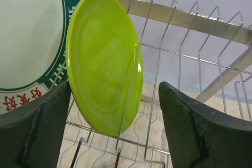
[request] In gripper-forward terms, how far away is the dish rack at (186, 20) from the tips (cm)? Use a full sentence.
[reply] Moving straight along its axis, the tool tip reaches the level of the dish rack at (186, 20) after 14.7 cm.
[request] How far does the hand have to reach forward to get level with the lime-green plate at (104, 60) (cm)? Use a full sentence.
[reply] The approach depth from the fingertips to the lime-green plate at (104, 60) is about 4.7 cm.
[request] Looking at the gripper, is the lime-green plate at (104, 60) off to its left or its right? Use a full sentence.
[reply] The side of the gripper that the lime-green plate at (104, 60) is on is the left.
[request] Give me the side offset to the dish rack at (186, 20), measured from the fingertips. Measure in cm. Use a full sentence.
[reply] The side offset from the fingertips to the dish rack at (186, 20) works out to 10.8 cm to the right.
